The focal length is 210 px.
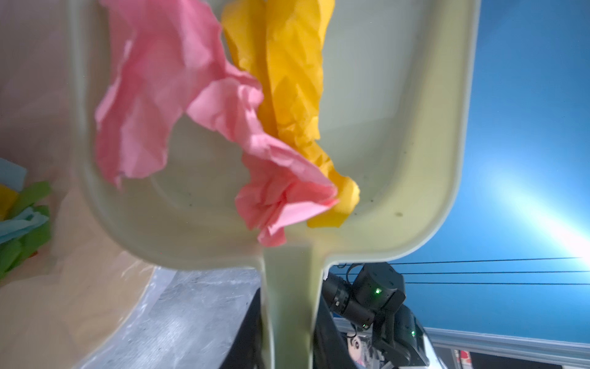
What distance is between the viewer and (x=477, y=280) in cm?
69.5

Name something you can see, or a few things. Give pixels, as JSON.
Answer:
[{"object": "single dustpan", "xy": [399, 128]}]

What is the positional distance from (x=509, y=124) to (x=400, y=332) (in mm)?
537

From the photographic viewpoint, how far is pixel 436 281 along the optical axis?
77.4 centimetres

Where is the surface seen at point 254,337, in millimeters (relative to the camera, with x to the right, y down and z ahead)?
(-11, 49, 69)

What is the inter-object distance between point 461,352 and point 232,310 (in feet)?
2.920

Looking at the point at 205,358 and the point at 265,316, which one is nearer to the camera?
the point at 265,316

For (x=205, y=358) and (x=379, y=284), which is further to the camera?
(x=205, y=358)

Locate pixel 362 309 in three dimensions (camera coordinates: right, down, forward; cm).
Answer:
(13.2, 21.3, 36.5)

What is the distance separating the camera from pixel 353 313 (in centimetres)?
37.0

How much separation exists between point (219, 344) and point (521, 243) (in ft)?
2.738

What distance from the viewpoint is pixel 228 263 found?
0.240ft

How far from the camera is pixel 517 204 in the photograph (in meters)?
0.558

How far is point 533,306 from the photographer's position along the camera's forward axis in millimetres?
633

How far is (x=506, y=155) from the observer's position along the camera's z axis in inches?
20.94

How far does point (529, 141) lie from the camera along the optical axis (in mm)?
502

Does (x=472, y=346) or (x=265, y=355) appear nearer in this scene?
(x=265, y=355)

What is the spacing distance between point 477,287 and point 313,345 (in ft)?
3.097
